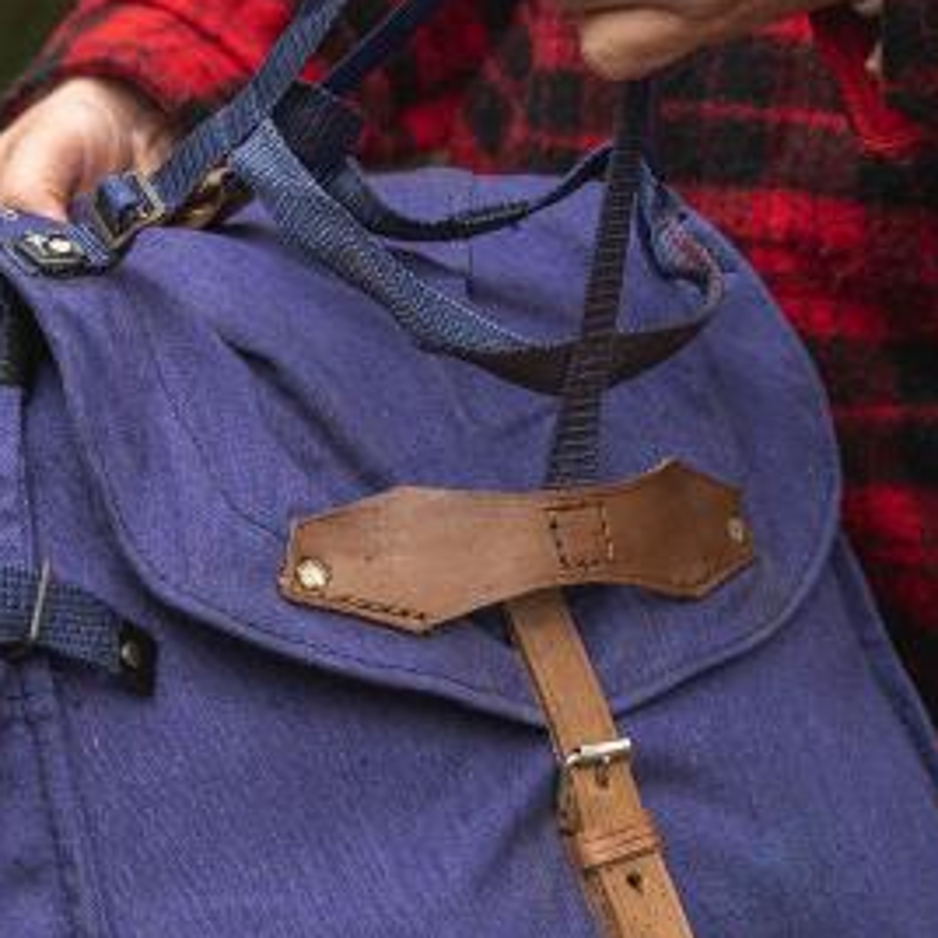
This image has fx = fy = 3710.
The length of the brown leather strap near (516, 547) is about 4.7 in.
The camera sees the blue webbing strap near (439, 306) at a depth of 37.6 in.
